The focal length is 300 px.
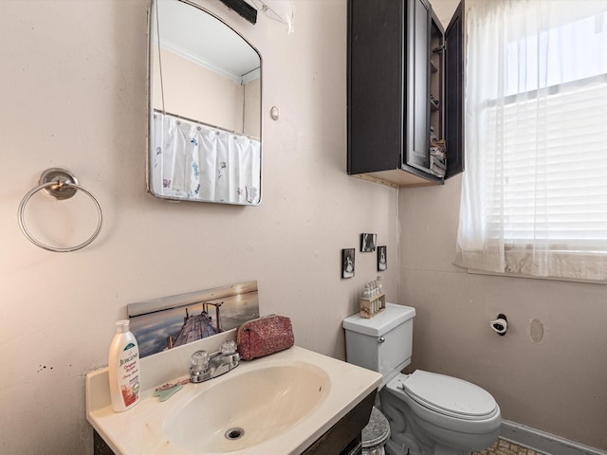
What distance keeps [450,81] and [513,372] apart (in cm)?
172

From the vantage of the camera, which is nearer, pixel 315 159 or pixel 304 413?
pixel 304 413

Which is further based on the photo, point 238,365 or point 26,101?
point 238,365

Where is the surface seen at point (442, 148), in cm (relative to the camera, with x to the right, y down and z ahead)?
(83, -47, 182)

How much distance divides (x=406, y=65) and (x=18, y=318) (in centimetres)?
164

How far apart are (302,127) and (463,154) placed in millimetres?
1005

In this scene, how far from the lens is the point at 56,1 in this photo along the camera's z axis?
710 millimetres

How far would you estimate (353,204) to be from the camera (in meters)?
1.68

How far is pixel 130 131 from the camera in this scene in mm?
827

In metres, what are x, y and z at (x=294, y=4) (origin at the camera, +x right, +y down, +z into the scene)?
(-0.04, -0.98, 1.33)

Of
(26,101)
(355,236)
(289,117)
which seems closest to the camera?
(26,101)

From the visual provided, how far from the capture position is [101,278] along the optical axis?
77cm

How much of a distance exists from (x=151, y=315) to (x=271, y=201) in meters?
0.59

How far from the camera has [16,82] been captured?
0.66m

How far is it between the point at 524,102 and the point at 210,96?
163 centimetres

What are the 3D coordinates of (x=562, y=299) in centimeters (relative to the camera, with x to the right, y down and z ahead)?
(136, 37, 159)

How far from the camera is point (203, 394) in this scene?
0.84 m

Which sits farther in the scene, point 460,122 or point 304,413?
point 460,122

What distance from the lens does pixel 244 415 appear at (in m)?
0.92

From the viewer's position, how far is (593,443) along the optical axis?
5.02 feet

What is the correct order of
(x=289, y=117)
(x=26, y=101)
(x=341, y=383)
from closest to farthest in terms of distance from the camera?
(x=26, y=101) → (x=341, y=383) → (x=289, y=117)

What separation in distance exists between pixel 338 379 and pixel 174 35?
1118 millimetres

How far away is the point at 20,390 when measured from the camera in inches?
26.1
